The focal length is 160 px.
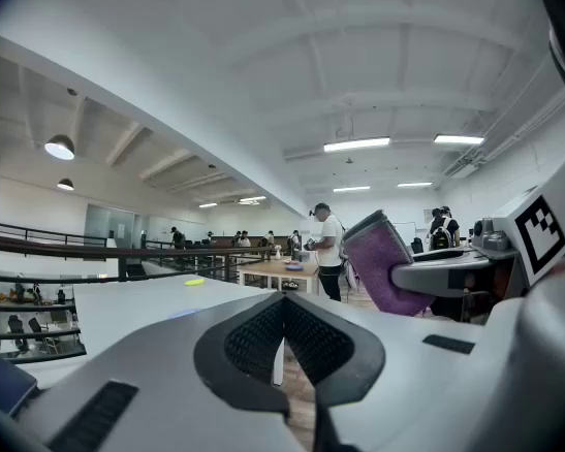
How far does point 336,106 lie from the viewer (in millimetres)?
2536

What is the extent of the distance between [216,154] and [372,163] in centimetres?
464.6

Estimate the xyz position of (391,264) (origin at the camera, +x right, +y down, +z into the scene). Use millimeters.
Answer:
(121, 45, 152)

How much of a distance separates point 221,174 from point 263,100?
123.07 inches

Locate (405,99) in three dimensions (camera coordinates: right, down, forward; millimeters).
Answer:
(2427, -2432, 2012)

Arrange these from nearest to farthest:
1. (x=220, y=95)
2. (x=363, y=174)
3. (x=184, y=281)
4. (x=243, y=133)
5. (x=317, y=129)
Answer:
(x=184, y=281) < (x=220, y=95) < (x=243, y=133) < (x=317, y=129) < (x=363, y=174)

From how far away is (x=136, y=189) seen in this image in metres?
4.859

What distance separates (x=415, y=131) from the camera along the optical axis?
2.774 metres

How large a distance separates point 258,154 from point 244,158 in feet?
1.878

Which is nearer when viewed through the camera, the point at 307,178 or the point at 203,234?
the point at 307,178

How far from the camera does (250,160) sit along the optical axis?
262.5 centimetres

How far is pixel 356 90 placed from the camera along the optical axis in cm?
208.9

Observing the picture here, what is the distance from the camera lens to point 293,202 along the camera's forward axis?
189.69 inches

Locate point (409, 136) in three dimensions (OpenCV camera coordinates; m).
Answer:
(3.303, -2.257, 2.995)

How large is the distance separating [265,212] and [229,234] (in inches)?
75.29

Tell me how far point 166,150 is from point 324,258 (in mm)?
5191

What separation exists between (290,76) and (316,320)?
10.508 feet

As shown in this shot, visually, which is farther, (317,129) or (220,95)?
(317,129)

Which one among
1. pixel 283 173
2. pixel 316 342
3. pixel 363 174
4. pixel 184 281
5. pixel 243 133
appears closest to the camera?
pixel 316 342

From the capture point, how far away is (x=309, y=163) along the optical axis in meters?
4.549

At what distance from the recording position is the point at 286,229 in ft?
21.260

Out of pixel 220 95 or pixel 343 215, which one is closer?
pixel 220 95

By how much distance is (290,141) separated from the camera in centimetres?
370.1
